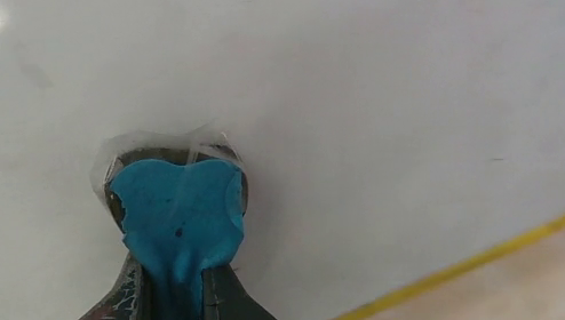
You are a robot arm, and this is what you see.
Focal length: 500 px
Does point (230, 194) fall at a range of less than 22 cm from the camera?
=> yep
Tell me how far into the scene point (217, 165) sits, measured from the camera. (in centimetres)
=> It's 11.7 cm away.
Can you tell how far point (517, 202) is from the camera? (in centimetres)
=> It's 21.9 cm away.
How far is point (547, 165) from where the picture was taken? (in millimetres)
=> The camera is 224 mm from point (547, 165).
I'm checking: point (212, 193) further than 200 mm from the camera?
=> nope
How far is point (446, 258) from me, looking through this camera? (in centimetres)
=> 21.5 cm from the camera.
